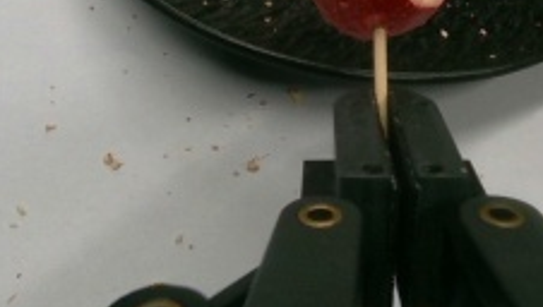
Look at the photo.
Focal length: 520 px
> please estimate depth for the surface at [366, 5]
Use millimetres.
89 mm.
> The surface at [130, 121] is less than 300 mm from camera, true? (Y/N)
Y.
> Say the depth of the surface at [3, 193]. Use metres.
0.144 m.
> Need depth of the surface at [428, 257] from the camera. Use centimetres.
7.8 cm.
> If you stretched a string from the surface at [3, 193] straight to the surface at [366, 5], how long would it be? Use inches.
4.2 in.
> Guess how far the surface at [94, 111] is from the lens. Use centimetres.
16.0 cm.
